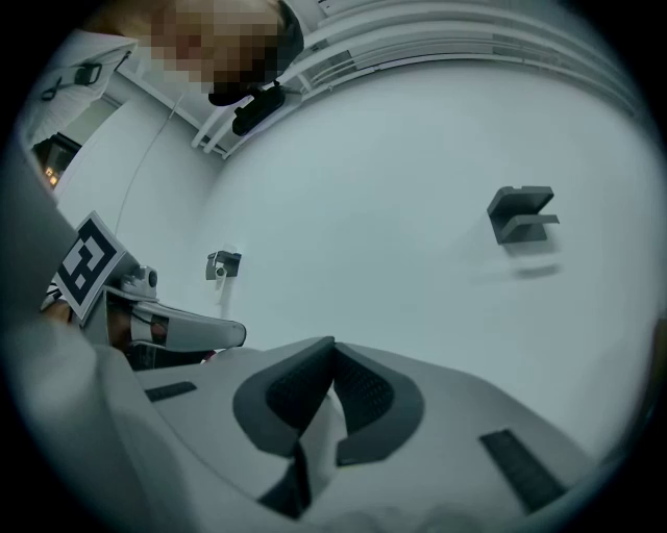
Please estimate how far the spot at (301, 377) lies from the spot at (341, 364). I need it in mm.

Approximately 29 mm.

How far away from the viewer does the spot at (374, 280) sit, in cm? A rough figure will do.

Depth: 38 cm.

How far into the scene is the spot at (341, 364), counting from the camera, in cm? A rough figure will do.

It's about 9 cm away.

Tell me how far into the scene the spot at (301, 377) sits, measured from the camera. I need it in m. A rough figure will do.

About 0.07 m.

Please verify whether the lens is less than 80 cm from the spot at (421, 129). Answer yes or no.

Yes

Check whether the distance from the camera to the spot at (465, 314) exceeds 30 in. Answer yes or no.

No

